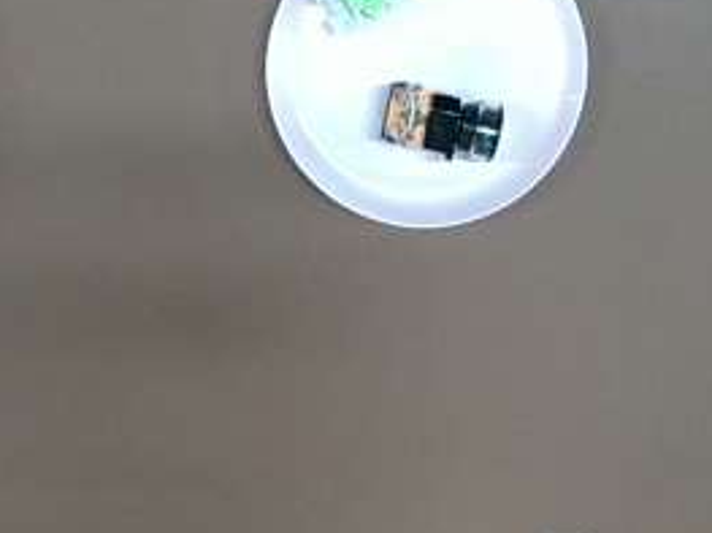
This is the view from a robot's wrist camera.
The camera is separated from the surface at <496, 328> by 65.4 centimetres.
The distance between the lens and the surface at <25, 355> is 66.2 centimetres.
The surface at <304, 434> and the surface at <55, 6> sit about 30.6 centimetres from each other.
Seen from the camera, the surface at <55, 6> lies at a depth of 60.9 centimetres.
Along the camera's viewing axis, the surface at <304, 434> is 67.2 centimetres out.
In this image, the depth of the surface at <577, 426> is roughly 66.9 centimetres.
